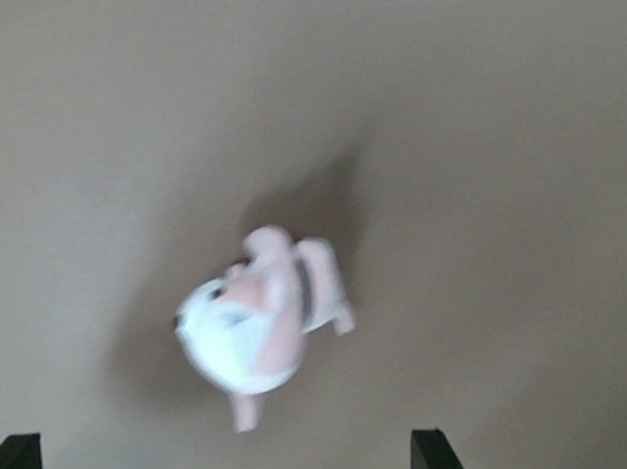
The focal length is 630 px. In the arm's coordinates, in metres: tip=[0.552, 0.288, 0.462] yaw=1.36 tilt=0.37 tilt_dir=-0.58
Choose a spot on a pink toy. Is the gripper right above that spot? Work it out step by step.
Pink toy: at (244, 324)
Where the gripper would land: (319, 57)
Error right in the image ≈ -0.051 m
Error up in the image ≈ -0.195 m
Image right, in the arm's axes = (cos(yaw), sin(yaw)) = (cos(1.36), sin(1.36)) = (0.209, 0.978)
Image up, in the arm's axes = (-sin(yaw), cos(yaw)) = (-0.978, 0.209)
Move = error right × image right + error up × image up = -0.051 × (0.209, 0.978) + (-0.195) × (-0.978, 0.209) = (0.180, -0.091) m
Target = tip + move = (0.552, 0.288) + (0.180, -0.091) = (0.732, 0.197) m
Distance to move = √(0.180² + (-0.091)²) = 0.202 m
Lined up (within 0.02 m)? 0.202 ≥ 0.02, so no
